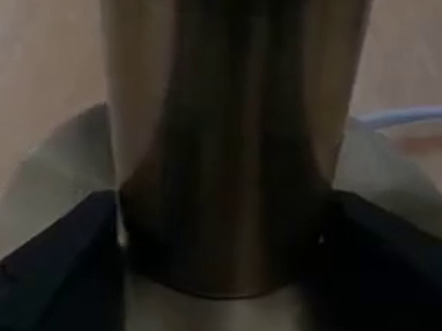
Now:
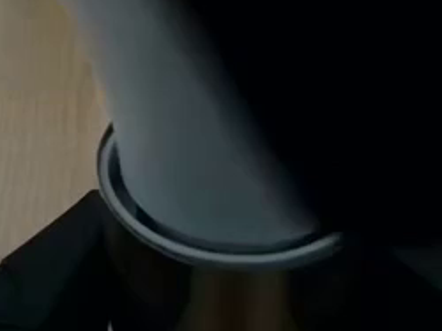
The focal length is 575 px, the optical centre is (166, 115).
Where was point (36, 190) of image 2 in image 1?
hidden
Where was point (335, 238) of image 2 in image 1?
on the gripper
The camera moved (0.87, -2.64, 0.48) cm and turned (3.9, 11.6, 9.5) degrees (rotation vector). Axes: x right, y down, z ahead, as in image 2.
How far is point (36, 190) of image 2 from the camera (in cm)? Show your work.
Match in image 1: hidden, so can't triangulate
Depth ≈ 18.4 cm
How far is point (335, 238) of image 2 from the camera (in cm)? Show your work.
Match in image 1: it moves with the camera, so can't triangulate
Depth ≈ 7.2 cm
